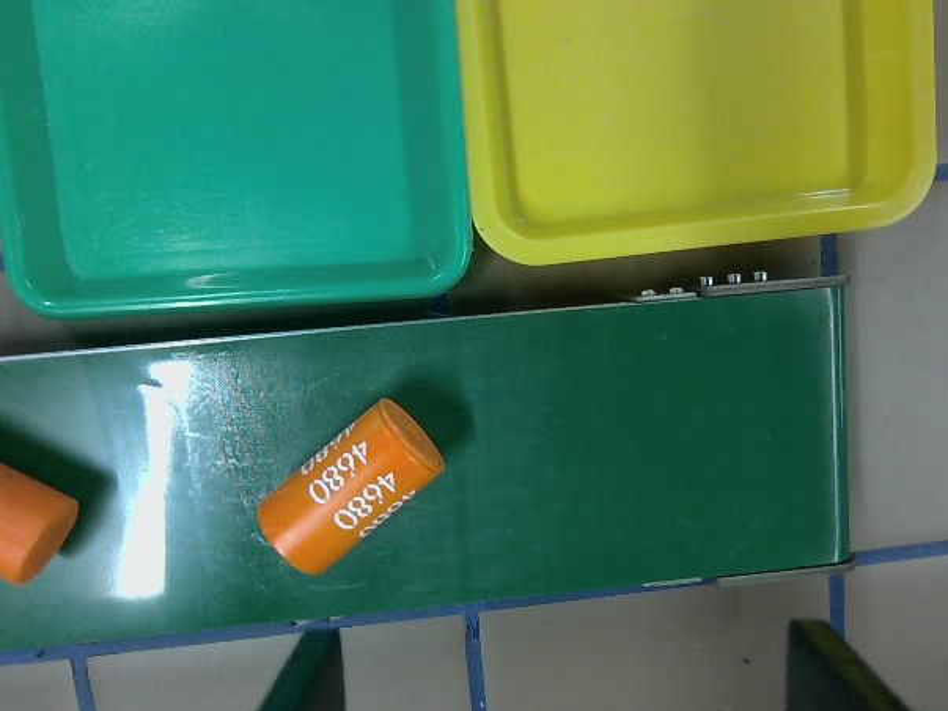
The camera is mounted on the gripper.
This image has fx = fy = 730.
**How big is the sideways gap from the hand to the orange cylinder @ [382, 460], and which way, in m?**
Left 0.070 metres.

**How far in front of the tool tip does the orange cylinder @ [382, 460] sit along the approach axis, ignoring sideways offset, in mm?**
About 180 millimetres.

